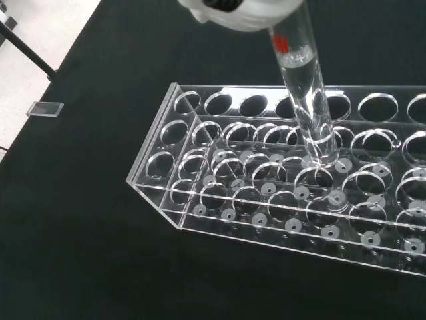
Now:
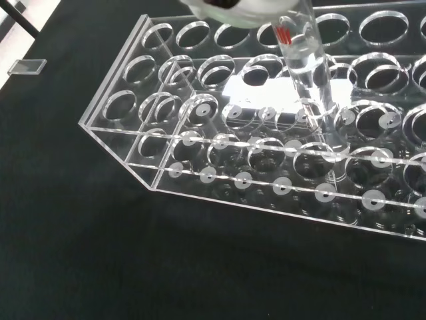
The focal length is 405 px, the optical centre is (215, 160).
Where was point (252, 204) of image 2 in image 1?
[265, 241]
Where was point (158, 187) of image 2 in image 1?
[183, 226]
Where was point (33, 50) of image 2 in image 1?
[49, 93]
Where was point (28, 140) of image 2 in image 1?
[54, 180]
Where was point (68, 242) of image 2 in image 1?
[102, 276]
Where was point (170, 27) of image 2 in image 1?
[197, 94]
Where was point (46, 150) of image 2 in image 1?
[73, 190]
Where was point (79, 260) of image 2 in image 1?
[115, 292]
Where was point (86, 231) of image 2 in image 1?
[119, 266]
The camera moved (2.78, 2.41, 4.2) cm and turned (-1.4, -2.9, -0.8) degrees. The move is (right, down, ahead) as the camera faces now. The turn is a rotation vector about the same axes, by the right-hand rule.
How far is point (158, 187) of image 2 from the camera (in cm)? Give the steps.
In image 1: (183, 226)
Lens distortion: small
With the camera's turn undone = (183, 226) rotated by (1.4, 2.9, 0.8) degrees = (203, 215)
Disparity in x = 203 − 158 = 45 px
Pixels from centre = 203 − 215 = -12 px
Depth = (focal length × move right − pixels from centre × move ahead) / disparity = (405 × 2.78 − (-12) × 4.2) / 45 = (1125.9 − (-50.4)) / 45 = 1176.3 / 45 = 26.1 cm
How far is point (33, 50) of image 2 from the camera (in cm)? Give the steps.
In image 1: (49, 93)
Lens distortion: small
With the camera's turn undone = (49, 93) rotated by (1.4, 2.9, 0.8) degrees = (73, 82)
Disparity in x = 73 − 33 = 40 px
Pixels from centre = 73 − 215 = -142 px
Depth = (focal length × move right − pixels from centre × move ahead) / disparity = (405 × 2.78 − (-142) × 4.2) / 40 = (1125.9 − (-596.4)) / 40 = 1722.3 / 40 = 43.1 cm
